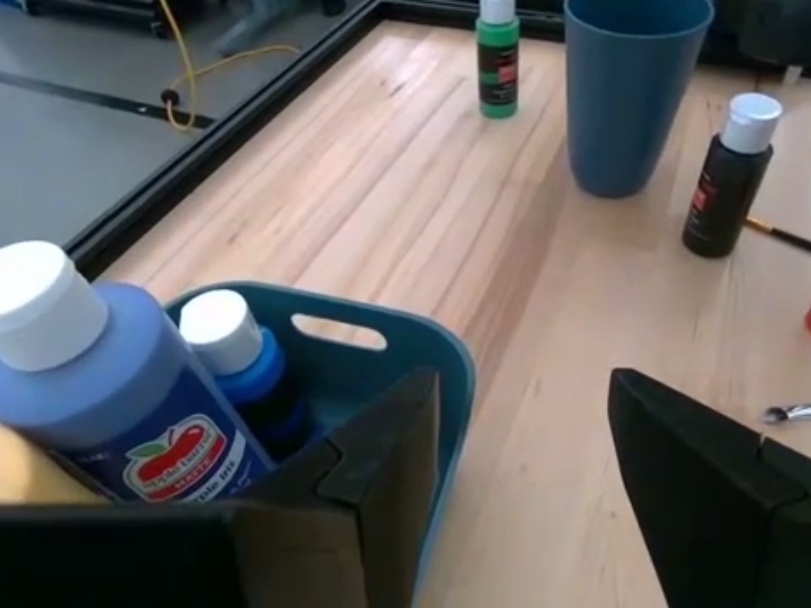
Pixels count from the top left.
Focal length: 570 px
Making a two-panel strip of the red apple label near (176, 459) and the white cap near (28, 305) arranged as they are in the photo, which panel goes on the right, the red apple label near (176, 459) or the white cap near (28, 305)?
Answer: The red apple label
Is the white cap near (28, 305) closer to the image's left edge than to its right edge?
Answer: Yes
